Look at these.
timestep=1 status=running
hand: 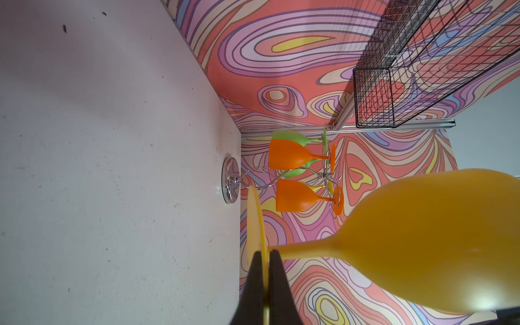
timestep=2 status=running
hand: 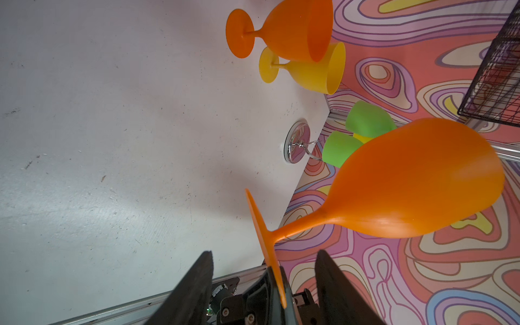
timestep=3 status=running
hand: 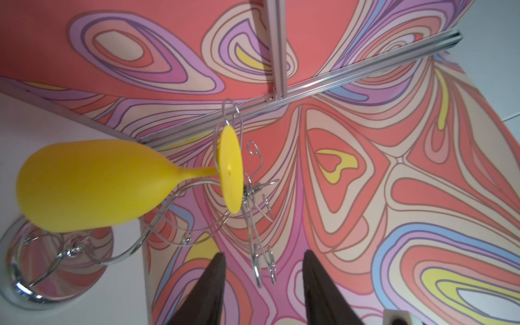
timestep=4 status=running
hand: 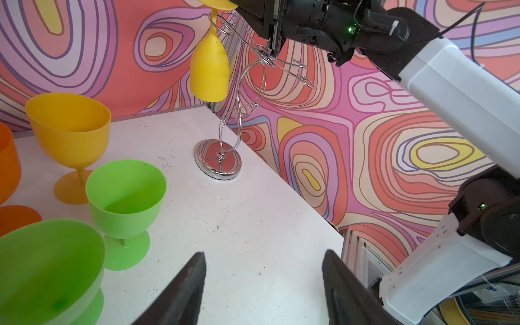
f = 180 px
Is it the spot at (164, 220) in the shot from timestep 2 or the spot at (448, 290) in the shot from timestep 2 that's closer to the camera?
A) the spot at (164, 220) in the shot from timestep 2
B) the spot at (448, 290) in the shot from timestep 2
A
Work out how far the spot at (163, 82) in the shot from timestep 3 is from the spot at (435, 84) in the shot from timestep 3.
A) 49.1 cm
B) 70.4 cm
B
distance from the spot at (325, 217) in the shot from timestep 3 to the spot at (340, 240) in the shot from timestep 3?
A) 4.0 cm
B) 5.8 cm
B
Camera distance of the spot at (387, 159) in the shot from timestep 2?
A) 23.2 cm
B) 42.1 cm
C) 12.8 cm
C
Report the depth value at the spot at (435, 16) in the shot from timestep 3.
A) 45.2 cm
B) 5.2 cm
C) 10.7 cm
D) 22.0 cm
A
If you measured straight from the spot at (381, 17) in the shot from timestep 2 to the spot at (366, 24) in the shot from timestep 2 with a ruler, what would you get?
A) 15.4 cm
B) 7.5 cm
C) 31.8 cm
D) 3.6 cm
D
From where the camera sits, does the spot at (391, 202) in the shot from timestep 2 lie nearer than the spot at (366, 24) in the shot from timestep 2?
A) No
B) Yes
B
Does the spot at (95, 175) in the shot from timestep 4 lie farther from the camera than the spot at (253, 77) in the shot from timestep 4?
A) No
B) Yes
A
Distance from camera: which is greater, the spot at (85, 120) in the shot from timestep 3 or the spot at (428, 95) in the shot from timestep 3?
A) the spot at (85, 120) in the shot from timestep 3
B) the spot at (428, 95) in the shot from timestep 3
B
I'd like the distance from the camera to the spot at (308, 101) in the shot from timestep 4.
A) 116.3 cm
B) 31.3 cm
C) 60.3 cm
C
